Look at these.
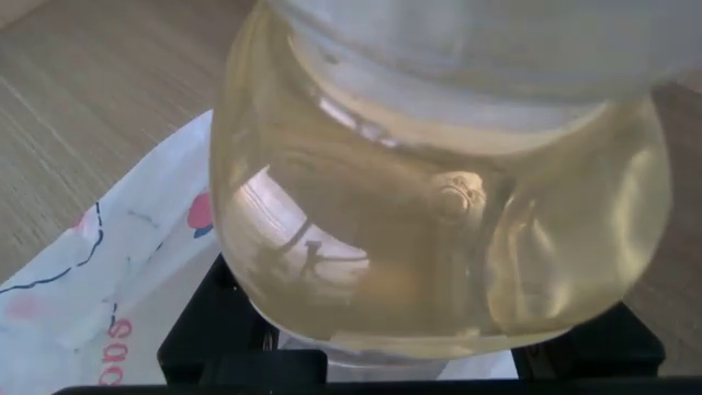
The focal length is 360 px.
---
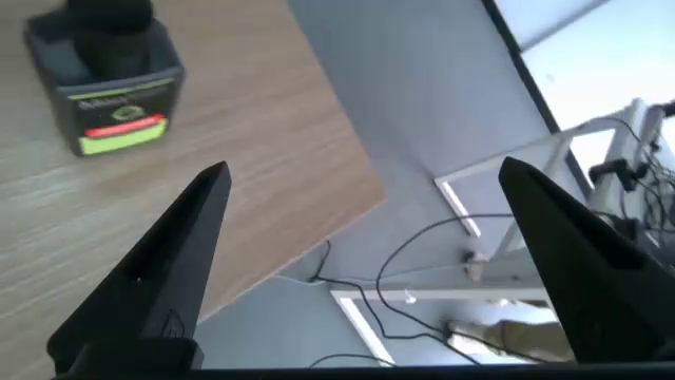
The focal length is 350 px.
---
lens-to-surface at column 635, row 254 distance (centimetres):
7.6
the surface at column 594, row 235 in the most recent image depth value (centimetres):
8.3
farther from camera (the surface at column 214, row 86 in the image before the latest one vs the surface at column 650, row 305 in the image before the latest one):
surface at column 214, row 86 in the image before the latest one
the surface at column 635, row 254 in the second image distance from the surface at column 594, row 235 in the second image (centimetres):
0.9
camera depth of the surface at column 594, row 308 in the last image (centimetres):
7.5
